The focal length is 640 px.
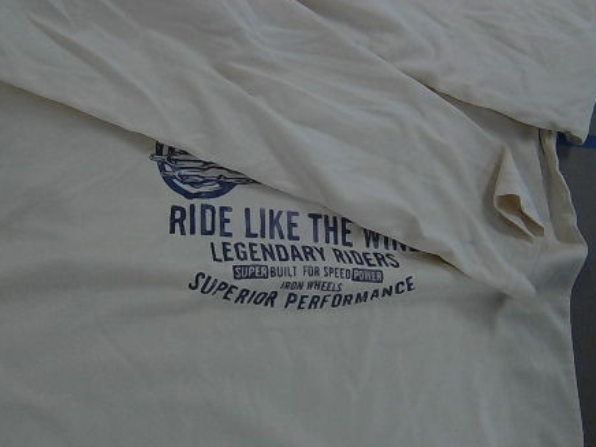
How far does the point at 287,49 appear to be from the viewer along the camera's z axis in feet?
1.215

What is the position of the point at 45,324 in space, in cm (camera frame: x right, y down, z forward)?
(-11.8, 4.7, 29.8)

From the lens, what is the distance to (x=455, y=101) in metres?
0.414

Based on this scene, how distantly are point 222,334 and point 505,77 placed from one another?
255mm

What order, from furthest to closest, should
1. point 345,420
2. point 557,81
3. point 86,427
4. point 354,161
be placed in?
1. point 557,81
2. point 354,161
3. point 345,420
4. point 86,427

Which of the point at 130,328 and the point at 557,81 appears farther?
the point at 557,81

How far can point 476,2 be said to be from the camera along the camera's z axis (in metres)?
0.432

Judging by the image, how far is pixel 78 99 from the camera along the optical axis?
31.8 centimetres

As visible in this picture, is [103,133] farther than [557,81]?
No

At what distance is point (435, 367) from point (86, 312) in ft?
0.662

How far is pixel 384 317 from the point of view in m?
0.371

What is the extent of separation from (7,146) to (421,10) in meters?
0.267

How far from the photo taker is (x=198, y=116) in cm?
34.1

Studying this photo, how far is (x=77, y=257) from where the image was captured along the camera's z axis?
0.307 metres

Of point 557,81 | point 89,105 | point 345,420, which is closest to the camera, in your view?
point 89,105

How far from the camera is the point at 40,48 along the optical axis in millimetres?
313

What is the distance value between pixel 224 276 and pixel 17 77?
0.464ft

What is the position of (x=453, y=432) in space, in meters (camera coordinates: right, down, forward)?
(0.092, 0.123, 0.378)

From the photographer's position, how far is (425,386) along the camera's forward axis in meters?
0.375

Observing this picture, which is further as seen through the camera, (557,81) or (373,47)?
(557,81)

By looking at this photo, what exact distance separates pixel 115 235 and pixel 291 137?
0.367 feet

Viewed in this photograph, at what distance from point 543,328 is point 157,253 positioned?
255 millimetres

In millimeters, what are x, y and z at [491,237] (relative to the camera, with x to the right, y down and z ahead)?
(123, 9, 403)
